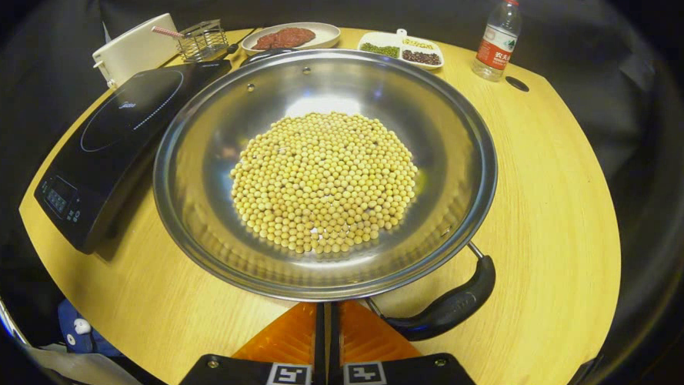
Input: Distance of the spot at (352, 72) relative to the spot at (450, 61)?
a: 0.617 m b: 0.085 m c: 0.319 m d: 0.164 m
Output: c
Input: What's the depth of the spot at (198, 293) in this frame?
a: 0.172 m b: 0.300 m
Output: a
Input: Tell me the distance between the spot at (198, 293) and the spot at (258, 303).
a: 0.023 m b: 0.037 m c: 0.015 m d: 0.058 m
Output: d
Input: What's the camera's distance to the spot at (233, 301)?
a: 0.171 m b: 0.722 m c: 0.083 m d: 0.351 m
Output: a
Input: Is the spot at (258, 303) at a shallower depth than the spot at (450, 61)?
a: Yes b: No
Output: a
Input: I'd like the distance from the camera to the spot at (352, 72).
a: 0.431 m b: 0.116 m c: 0.060 m d: 0.224 m
Output: d
